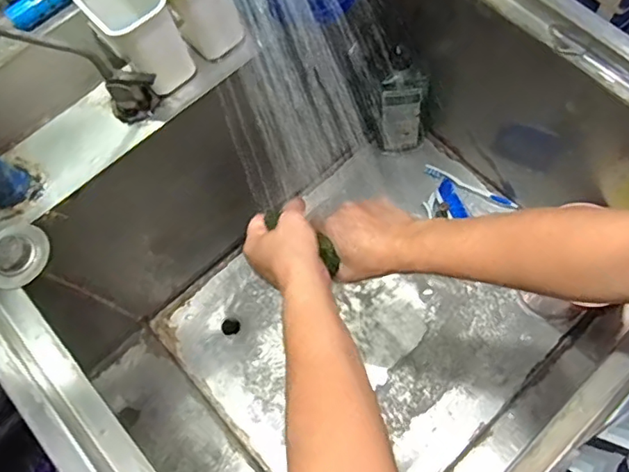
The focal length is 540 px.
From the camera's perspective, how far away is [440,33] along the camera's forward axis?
86.0 centimetres

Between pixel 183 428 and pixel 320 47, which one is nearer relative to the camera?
pixel 320 47

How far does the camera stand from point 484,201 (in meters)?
0.988

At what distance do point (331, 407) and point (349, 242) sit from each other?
18.2 centimetres

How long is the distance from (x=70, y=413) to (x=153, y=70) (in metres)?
0.361

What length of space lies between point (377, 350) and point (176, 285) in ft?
1.251

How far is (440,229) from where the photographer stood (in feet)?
1.561

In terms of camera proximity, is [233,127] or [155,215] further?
[155,215]

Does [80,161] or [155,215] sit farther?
[155,215]

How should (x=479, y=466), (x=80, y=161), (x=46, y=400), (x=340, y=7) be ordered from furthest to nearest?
(x=479, y=466) > (x=340, y=7) > (x=80, y=161) > (x=46, y=400)

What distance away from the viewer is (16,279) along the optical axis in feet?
2.009

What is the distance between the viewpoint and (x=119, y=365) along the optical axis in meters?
1.039

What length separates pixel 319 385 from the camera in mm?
395

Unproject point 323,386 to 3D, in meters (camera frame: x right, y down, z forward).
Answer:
(0.007, 0.108, 0.394)

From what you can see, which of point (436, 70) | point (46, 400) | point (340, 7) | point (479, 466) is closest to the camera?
point (46, 400)

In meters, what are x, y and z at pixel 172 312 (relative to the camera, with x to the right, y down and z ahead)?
(-0.250, 0.136, 1.002)

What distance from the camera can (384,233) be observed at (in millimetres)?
513

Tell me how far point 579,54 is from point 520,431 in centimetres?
57.1

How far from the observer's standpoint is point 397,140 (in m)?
1.003

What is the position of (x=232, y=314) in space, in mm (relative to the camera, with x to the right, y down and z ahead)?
(-143, 140, 993)

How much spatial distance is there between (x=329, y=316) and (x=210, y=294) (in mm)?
592

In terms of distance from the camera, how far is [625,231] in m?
0.364

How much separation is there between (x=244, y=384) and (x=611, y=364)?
61.7cm
